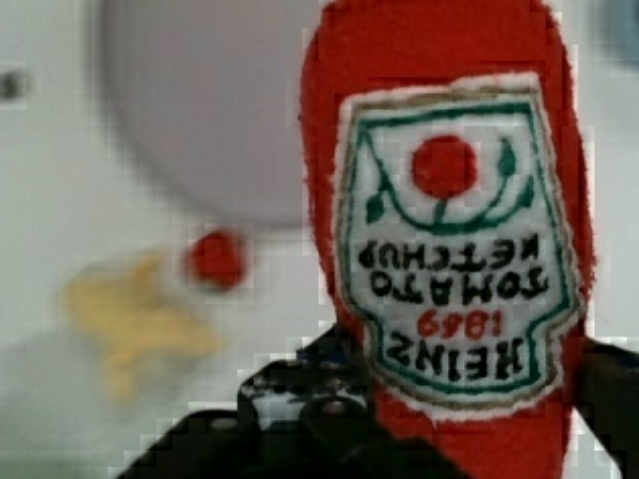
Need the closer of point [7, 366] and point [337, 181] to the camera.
point [337, 181]
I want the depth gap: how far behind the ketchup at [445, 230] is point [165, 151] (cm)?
32.3 centimeters
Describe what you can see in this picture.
A dark gripper holds a soft red toy upside down over a white surface, where a blurry yellow item, a small red round object and part of a large pale round shape can be seen.
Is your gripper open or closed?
Closed around an object.
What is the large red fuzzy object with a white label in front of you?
It is a plush Heinz tomato ketchup bottle.
